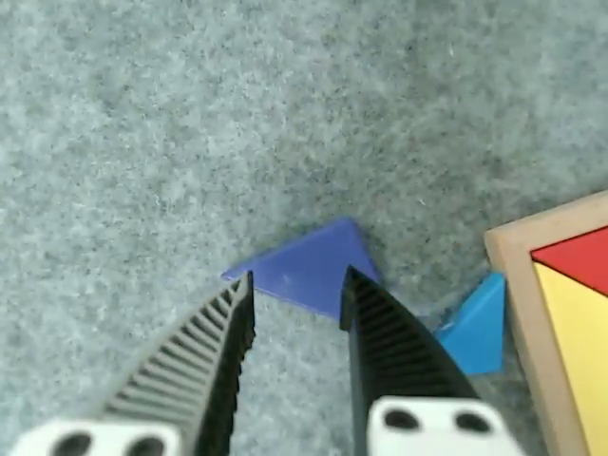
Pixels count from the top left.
The distance from the camera to the point at (271,127) is 14.5 cm.
From where the picture was taken, the dark blue triangle at pixel (304,267) is about 14.1 cm away.
The camera sees the point at (107,217) at a depth of 14.4 cm.
The estimated depth of the point at (294,23) from the camera is 14.4 cm.
In the real scene, the dark blue triangle at pixel (304,267) and the point at (282,33) are separated by 7.8 cm, point to point.
